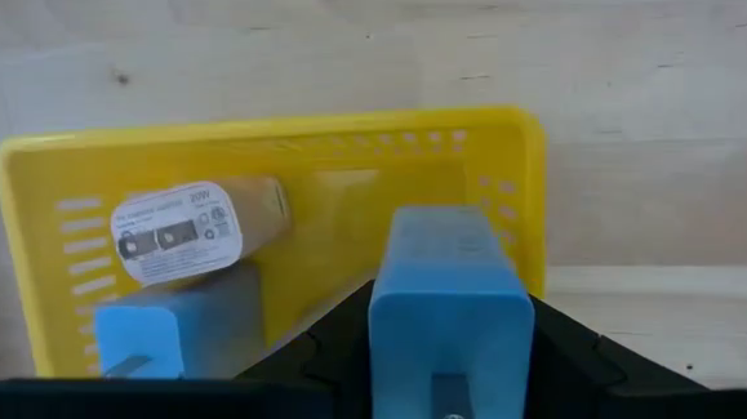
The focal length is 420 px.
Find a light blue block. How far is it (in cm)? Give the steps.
Location: (450, 307)
Edge pixels: (369, 330), (532, 330)
Span in the image = 532 - 369 = 163 px
Real span ≈ 2.7 cm
Distance = focal length · real span / span in the image = 420 · 2.7 / 163 = 7.0 cm
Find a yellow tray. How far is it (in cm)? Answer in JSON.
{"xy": [361, 164], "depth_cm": 15.7}
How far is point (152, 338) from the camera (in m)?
0.120
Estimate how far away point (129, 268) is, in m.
0.127
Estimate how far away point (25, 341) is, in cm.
19.6
